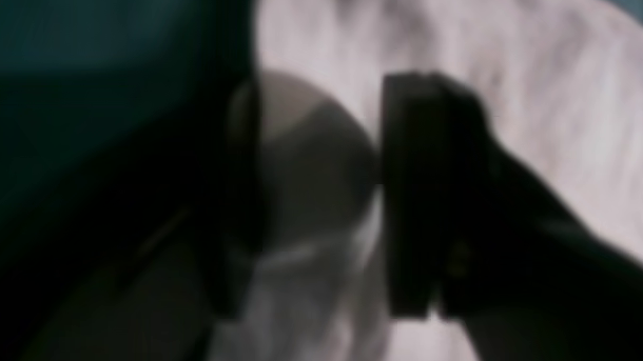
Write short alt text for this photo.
A blurry close-up of dark gripper fingers in front of pale, wrinkled material, with a dark teal area to the left.
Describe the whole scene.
The view is very blurry and close up, with dark gripper fingers reaching in from the lower left and lower right. Pale, creased material that looks like cloth fills much of the middle and right, and a rounded grey shape sits between the fingers. The left side is a dark teal surface.
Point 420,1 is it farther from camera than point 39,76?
yes
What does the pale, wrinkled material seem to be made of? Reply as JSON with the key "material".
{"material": "fabric"}
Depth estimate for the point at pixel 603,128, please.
The camera is 7.8 inches from the point at pixel 603,128.
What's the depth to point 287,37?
About 5.1 inches from the camera.
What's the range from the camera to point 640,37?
Maybe 8.3 inches.
